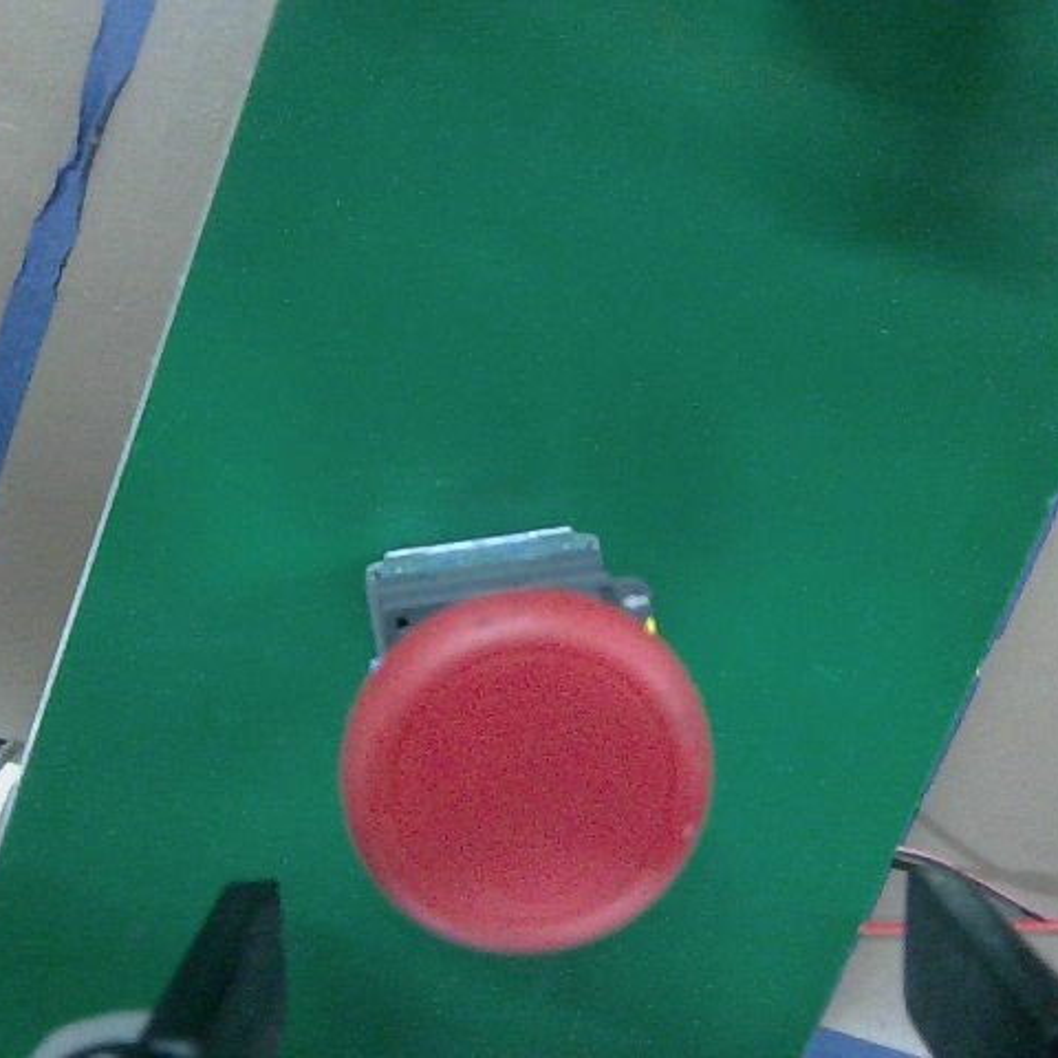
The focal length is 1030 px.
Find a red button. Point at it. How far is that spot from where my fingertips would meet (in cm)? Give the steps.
Where the fingertips would meet: pixel (586, 898), depth ≈ 16.0 cm
Red button: pixel (530, 750), depth ≈ 12.7 cm
Ahead = object depth - fingertip depth = 12.7 - 16.0 = -3.3 cm
Right of the fingertips ≈ -0.9 cm
Down from the fingertips ≈ -3.0 cm
Distance = √(ahead² + right² + down²) = √((-3.3)² + (-0.9)² + (-3.0)²) = 4.5 cm
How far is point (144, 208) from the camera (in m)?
0.23
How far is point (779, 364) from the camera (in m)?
0.17
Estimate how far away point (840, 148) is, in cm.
16.6
